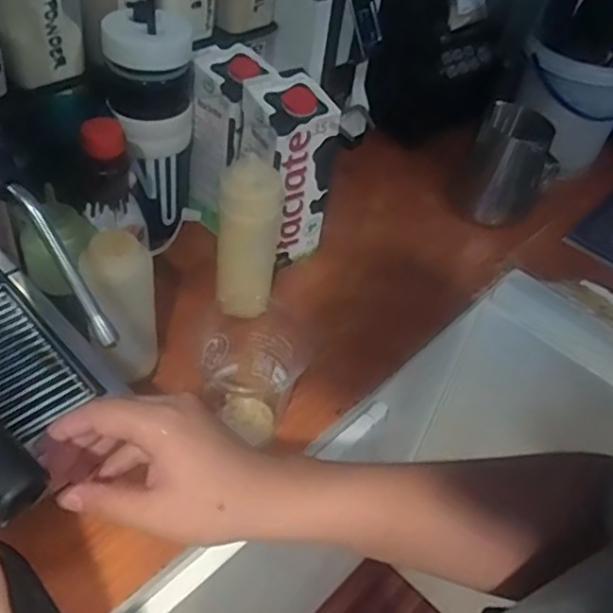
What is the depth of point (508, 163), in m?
0.78
